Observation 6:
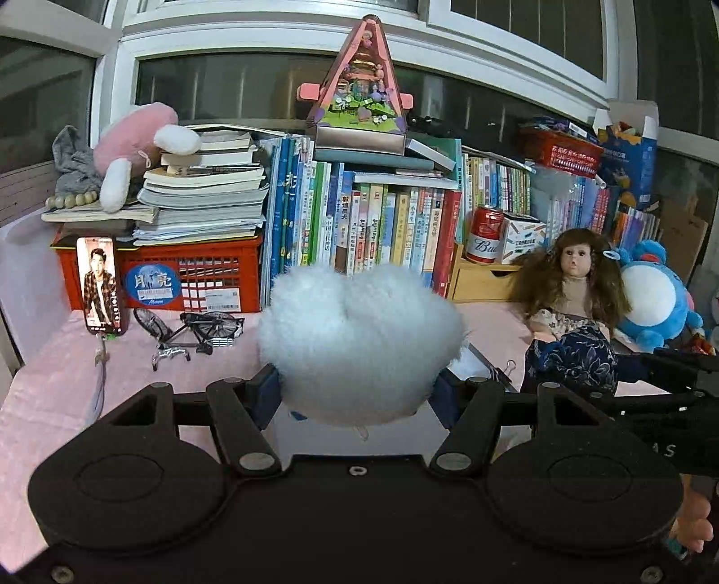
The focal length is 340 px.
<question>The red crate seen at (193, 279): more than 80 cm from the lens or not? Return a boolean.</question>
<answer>false</answer>
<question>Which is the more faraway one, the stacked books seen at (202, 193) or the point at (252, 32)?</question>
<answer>the point at (252, 32)</answer>
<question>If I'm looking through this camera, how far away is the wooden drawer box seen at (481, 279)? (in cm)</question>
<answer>~66.8 cm</answer>
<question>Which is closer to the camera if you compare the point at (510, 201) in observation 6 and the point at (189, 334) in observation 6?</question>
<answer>the point at (189, 334) in observation 6</answer>
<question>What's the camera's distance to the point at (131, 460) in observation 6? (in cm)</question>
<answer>~5.0 cm</answer>
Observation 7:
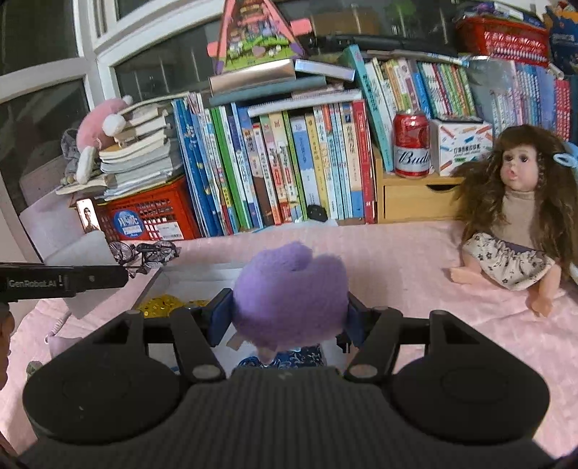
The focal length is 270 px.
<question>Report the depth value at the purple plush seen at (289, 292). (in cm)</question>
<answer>~11.6 cm</answer>
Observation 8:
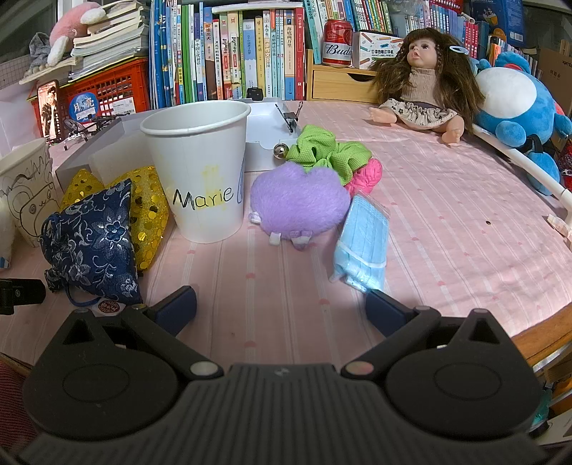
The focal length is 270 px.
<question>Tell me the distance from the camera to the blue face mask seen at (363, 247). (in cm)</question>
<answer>~16.3 cm</answer>
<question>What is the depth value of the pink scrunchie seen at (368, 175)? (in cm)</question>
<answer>~21.5 cm</answer>
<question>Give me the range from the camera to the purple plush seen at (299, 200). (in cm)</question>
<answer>~18.1 cm</answer>
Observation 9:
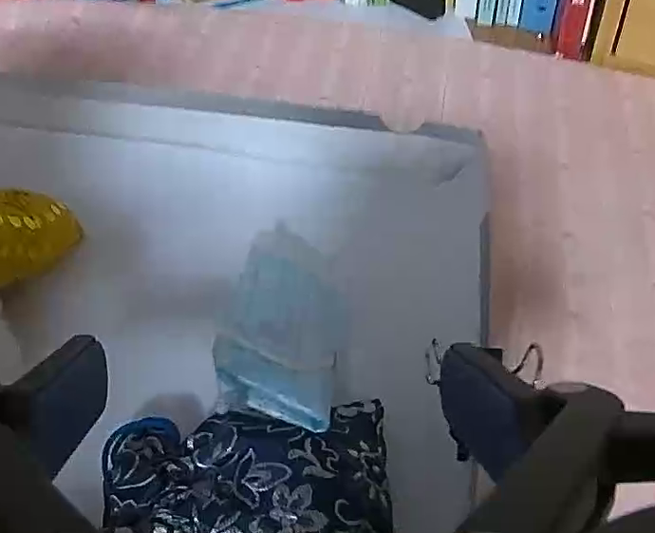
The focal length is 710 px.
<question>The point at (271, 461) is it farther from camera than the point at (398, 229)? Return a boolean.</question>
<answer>false</answer>
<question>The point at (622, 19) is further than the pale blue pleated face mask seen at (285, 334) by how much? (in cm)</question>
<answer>~16.4 cm</answer>
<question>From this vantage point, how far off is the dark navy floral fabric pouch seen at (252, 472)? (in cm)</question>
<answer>~19.9 cm</answer>
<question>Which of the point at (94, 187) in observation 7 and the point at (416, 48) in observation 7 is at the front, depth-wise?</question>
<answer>the point at (416, 48) in observation 7</answer>
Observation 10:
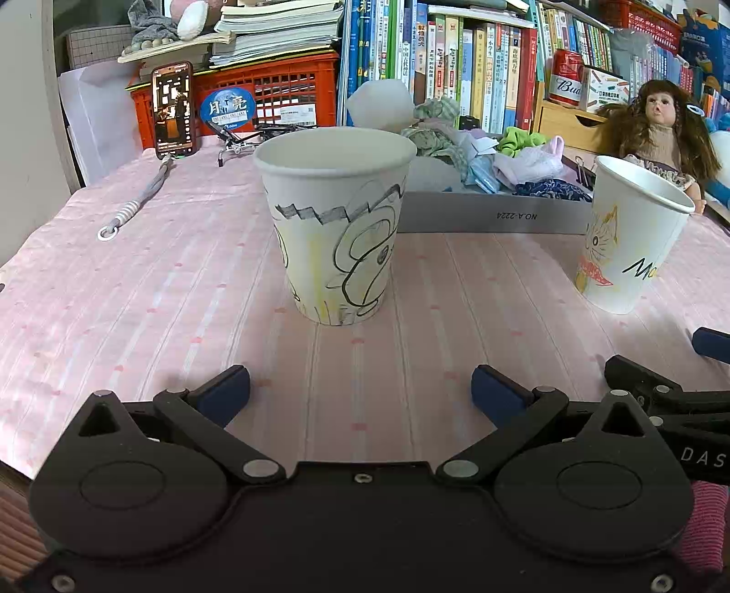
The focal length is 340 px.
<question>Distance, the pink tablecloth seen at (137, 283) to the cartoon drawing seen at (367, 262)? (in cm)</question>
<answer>~17.2 cm</answer>
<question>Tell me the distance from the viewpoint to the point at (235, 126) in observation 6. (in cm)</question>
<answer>~46.7 cm</answer>
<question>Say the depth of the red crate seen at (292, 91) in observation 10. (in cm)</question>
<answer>~48.3 cm</answer>
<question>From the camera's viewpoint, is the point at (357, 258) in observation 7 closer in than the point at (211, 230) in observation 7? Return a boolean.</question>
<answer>true</answer>
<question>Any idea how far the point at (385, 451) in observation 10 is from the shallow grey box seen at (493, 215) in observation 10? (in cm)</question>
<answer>~19.5 cm</answer>
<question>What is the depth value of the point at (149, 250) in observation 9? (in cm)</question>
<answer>~29.0 cm</answer>
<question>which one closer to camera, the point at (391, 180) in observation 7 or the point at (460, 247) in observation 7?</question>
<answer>the point at (460, 247) in observation 7</answer>
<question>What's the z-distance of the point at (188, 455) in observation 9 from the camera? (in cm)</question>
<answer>~20.7 cm</answer>
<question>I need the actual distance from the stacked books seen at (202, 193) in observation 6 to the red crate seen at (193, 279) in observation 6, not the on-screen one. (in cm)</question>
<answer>~14.4 cm</answer>
